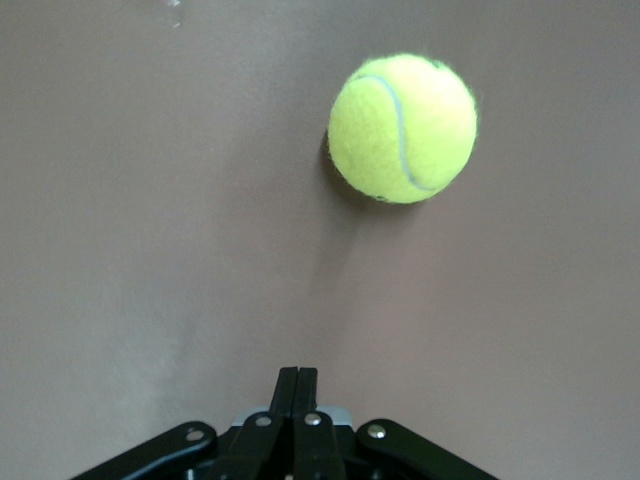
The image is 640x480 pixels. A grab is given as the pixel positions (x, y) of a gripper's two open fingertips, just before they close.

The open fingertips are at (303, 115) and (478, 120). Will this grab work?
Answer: Yes

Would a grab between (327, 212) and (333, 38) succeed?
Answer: No

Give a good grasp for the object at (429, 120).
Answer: [[374, 39], [411, 222]]

